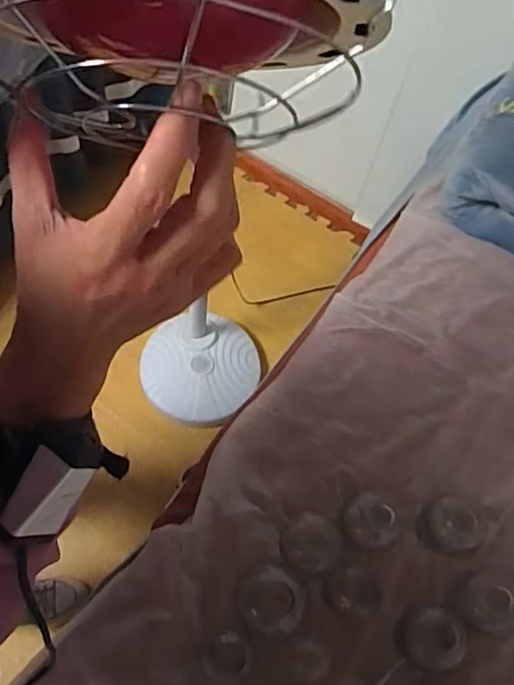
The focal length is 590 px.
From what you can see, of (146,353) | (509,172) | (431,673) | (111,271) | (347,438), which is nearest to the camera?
(111,271)

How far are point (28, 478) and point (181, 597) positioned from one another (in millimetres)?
434

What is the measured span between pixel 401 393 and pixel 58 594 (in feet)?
2.569

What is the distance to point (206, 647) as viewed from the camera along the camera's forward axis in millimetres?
594

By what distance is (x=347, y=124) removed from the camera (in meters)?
1.394

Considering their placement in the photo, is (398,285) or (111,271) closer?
(111,271)

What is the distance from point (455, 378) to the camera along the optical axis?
798 mm

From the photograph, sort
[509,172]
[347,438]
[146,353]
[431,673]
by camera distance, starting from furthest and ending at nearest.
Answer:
[146,353]
[509,172]
[347,438]
[431,673]

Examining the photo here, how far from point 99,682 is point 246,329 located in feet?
3.158

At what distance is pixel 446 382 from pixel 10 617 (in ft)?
2.050

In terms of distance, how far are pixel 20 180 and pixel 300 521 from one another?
0.504 m

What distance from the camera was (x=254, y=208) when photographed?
5.421 ft

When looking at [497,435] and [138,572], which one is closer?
[138,572]

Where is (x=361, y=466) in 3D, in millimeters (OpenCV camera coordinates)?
(126, 161, 740)

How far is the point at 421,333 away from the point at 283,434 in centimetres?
23.5

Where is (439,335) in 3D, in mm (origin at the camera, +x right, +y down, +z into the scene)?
(238, -2, 831)

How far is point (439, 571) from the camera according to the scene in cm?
69.9

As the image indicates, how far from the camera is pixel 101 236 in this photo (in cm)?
25.1

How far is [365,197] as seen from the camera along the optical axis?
4.988 feet

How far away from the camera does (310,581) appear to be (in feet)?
2.083

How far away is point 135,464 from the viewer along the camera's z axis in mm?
1309

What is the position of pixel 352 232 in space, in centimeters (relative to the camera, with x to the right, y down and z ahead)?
(23.3, -27.1, 160.4)

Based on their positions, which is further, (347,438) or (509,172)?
(509,172)
